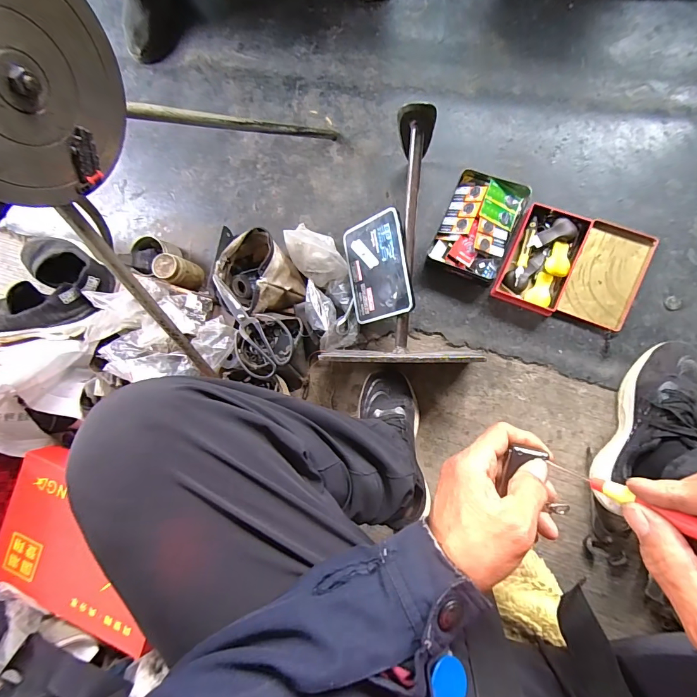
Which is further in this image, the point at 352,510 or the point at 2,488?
the point at 2,488

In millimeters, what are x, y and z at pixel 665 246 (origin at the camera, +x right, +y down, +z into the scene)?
(490, -157, 575)

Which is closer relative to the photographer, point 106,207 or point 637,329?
point 637,329

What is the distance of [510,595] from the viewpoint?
1.210 ft

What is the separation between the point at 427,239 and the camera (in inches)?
24.68

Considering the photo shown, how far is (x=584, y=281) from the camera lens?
594mm

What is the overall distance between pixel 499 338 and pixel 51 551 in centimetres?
80.6

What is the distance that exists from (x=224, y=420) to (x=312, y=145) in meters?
0.57

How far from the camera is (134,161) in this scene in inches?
28.24

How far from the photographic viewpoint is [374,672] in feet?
0.72

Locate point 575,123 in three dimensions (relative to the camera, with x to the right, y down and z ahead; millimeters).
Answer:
(366, -363, 597)

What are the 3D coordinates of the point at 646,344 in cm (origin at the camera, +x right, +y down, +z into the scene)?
(46.0, -0.6, 57.4)

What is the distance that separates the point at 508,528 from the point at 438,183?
55.7 cm

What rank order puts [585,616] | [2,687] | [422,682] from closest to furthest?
[422,682]
[585,616]
[2,687]

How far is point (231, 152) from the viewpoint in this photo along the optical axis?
27.29 inches

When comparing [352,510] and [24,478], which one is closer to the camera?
[352,510]

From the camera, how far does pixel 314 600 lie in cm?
24.2

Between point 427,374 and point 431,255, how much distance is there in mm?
194

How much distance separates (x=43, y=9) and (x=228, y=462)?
0.34 metres

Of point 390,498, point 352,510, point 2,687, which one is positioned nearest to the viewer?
point 352,510

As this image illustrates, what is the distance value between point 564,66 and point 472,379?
530 mm

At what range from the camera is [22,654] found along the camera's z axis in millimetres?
544

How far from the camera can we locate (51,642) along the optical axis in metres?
0.56
